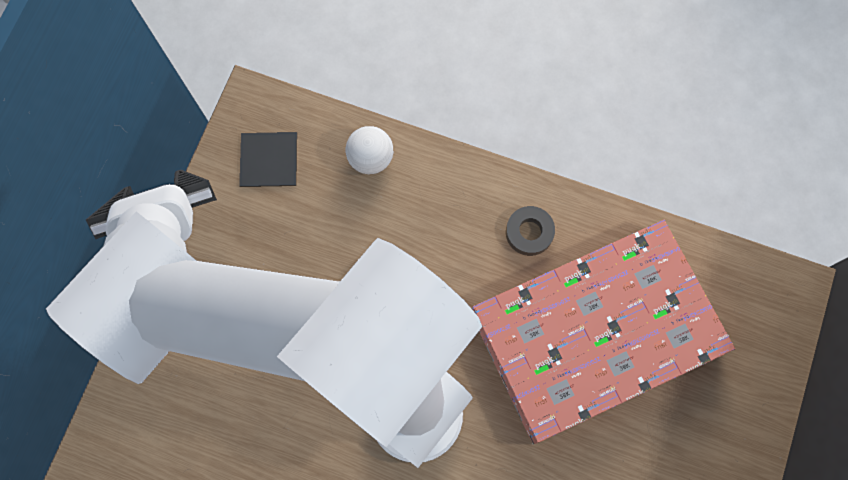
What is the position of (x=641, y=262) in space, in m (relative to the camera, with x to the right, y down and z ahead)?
(0.287, 0.030, 1.157)

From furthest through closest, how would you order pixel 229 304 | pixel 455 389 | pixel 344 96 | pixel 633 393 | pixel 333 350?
pixel 344 96 → pixel 633 393 → pixel 455 389 → pixel 229 304 → pixel 333 350

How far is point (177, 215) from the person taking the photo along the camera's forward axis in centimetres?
79.8

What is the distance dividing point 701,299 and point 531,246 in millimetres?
233

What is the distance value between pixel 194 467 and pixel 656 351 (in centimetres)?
62.0

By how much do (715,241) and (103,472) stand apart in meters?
0.88

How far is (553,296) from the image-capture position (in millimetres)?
1146

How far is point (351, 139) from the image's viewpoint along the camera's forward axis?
1207mm

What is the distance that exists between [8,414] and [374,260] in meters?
0.98

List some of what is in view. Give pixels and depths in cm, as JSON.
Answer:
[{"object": "box", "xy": [600, 331], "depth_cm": 113.4}, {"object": "ball", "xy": [369, 150], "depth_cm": 119.4}]

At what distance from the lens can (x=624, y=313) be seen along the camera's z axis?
1140 millimetres

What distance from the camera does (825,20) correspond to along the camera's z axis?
7.212ft

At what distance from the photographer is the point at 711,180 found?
2.09 metres

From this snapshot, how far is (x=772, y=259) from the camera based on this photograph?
1.22m

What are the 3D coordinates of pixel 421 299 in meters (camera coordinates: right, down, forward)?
(-0.002, 0.036, 0.538)

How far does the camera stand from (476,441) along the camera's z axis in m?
1.16

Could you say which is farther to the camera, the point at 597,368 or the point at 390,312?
the point at 597,368

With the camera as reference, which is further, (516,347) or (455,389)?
(516,347)
